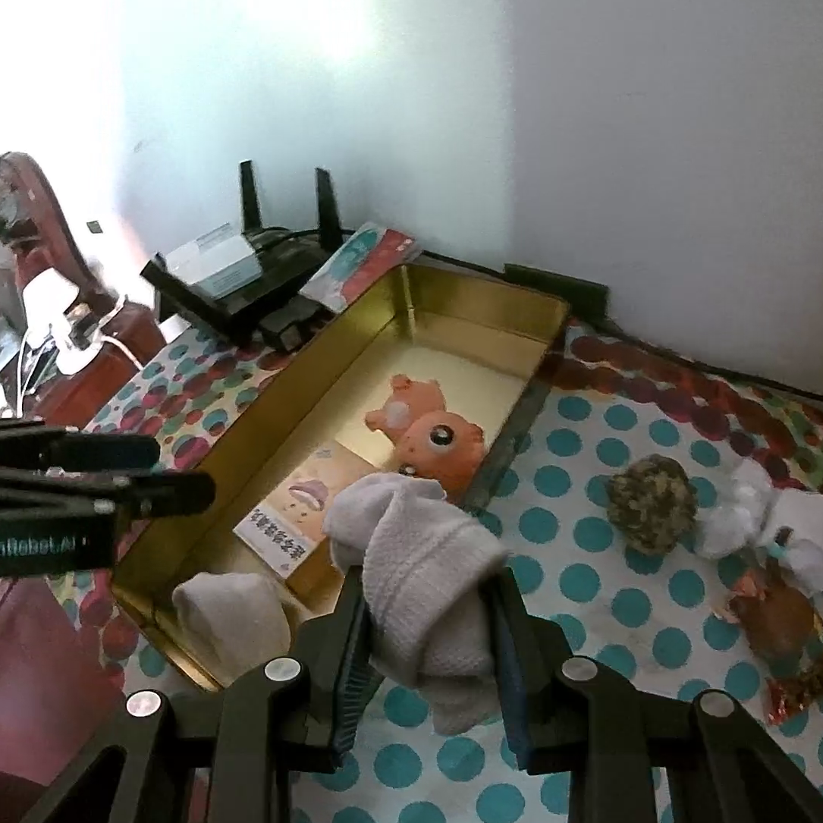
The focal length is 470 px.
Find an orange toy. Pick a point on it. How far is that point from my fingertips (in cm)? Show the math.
Where the fingertips would meet: pixel (431, 592), depth ≈ 12.9 cm
Orange toy: pixel (414, 397), depth ≈ 28.1 cm
Forward = object depth − fingertip depth = 28.1 − 12.9 = 15.2 cm
Right of the fingertips ≈ -0.9 cm
Down from the fingertips ≈ -7.6 cm
Distance = √(forward² + right² + down²) = √(15.2² + (-0.9)² + (-7.6)²) = 17.0 cm
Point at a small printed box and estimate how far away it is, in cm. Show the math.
Position in the image: (284, 530)
Opposite edges: (266, 563), (368, 462)
Size in the image = √((368 − 266)² + (563 − 462)²) = 144 px
Real size ≈ 8.2 cm
Depth = focal length × real size ÷ size in the image = 470 × 8.2 ÷ 144 = 26.8 cm
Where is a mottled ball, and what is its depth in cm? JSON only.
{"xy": [650, 507], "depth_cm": 22.5}
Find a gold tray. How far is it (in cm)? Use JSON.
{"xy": [477, 335], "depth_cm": 37.1}
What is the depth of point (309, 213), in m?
0.47
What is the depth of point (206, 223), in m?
0.57
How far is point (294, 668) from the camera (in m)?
0.08
